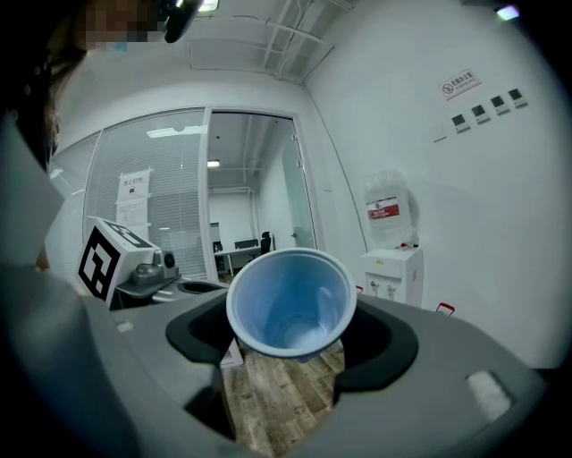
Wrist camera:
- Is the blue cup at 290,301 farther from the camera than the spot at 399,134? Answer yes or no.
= No.
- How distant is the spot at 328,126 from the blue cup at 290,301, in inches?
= 61.7
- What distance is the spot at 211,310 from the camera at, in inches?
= 2.1
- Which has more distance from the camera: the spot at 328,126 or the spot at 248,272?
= spot at 328,126
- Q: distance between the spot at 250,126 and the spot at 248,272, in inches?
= 126.1
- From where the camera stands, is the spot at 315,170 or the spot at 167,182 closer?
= spot at 167,182
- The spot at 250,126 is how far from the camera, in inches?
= 93.2
